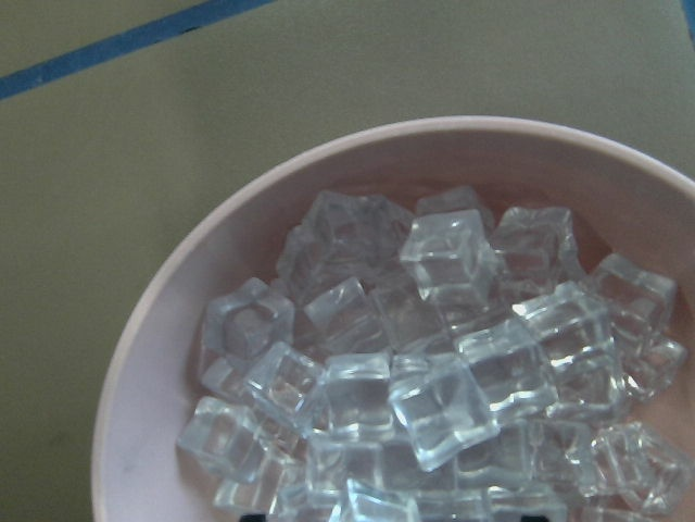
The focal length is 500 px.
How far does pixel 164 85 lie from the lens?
23.5cm

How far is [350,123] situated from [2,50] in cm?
17.4

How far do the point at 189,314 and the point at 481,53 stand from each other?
16.4cm

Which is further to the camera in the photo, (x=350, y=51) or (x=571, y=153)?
(x=350, y=51)

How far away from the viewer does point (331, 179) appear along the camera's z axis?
147mm

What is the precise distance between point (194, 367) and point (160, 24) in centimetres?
16.1

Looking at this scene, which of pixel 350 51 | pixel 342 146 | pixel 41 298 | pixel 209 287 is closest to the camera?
pixel 342 146

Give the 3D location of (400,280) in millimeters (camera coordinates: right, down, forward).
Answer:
(17, 7, 170)

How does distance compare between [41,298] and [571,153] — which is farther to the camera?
[41,298]

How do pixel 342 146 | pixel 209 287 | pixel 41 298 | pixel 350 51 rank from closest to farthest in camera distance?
pixel 342 146 → pixel 209 287 → pixel 350 51 → pixel 41 298

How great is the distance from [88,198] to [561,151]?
212 mm

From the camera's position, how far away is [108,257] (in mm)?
242

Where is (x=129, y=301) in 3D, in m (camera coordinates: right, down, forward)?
(-0.105, 0.020, 0.242)

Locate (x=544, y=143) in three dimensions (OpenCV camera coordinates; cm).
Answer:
(5.0, -2.9, 12.7)

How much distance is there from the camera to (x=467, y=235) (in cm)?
15.4

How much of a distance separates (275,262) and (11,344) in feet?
0.539

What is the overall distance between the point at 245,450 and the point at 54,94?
19.2 centimetres

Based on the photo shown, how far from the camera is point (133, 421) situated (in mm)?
151

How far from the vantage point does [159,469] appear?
0.164m

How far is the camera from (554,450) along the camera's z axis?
0.165 m

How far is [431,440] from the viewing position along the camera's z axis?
147 mm

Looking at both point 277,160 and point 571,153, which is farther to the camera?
point 277,160

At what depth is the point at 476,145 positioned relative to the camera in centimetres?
13.5
